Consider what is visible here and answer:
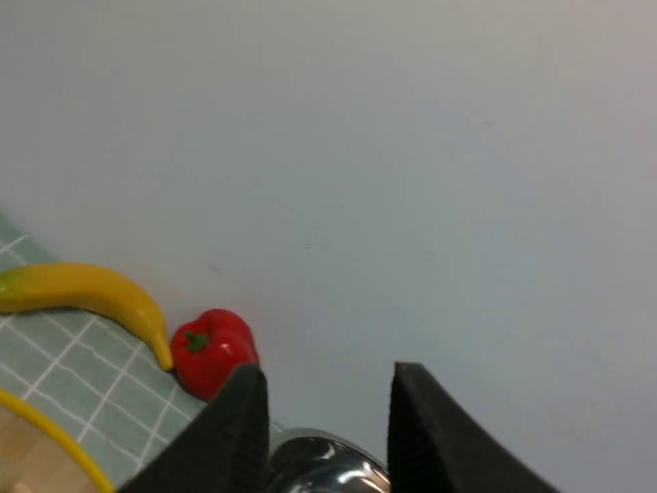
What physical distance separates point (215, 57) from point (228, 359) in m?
0.244

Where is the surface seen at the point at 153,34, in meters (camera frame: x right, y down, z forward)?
(-0.137, -0.166, 0.487)

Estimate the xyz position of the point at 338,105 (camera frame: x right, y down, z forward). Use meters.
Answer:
(0.008, -0.114, 0.500)

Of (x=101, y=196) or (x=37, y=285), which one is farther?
(x=101, y=196)

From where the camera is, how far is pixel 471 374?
570 mm

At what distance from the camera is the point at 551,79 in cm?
48.9

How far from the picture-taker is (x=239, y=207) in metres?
0.528

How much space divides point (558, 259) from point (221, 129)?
1.004 feet

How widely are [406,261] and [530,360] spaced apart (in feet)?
0.485

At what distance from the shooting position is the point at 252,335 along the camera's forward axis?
0.553 meters

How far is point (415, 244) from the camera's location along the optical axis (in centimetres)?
53.6

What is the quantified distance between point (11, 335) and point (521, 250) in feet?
1.317

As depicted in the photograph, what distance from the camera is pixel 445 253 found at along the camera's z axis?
538 millimetres

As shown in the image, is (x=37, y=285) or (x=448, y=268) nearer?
(x=37, y=285)

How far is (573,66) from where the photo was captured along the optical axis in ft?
1.573

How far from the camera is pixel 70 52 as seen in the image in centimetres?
49.0

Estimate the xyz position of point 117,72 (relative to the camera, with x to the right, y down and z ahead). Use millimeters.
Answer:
(-169, -139, 495)

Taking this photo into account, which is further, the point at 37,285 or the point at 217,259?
the point at 217,259

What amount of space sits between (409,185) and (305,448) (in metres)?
0.227

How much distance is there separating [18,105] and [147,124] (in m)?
0.104

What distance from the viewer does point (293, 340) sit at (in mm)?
564
